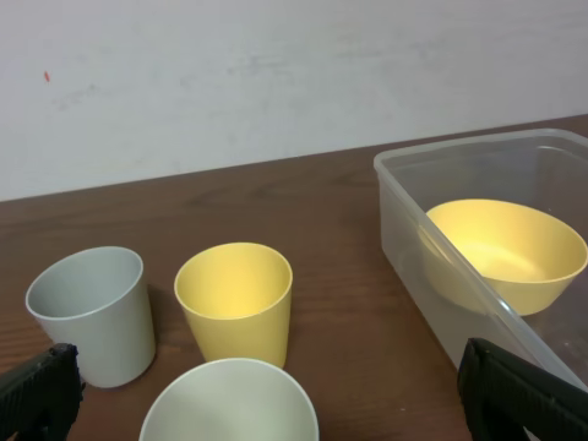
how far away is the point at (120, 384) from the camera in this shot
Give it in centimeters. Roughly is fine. approx. 28 centimeters
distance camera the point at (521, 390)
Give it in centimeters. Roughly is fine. approx. 7 centimeters
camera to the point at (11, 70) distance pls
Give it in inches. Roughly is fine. approx. 18 inches
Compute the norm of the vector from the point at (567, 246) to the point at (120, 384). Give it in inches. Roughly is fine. approx. 14 inches
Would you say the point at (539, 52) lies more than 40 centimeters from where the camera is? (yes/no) yes
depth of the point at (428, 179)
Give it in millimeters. approx. 380 millimeters
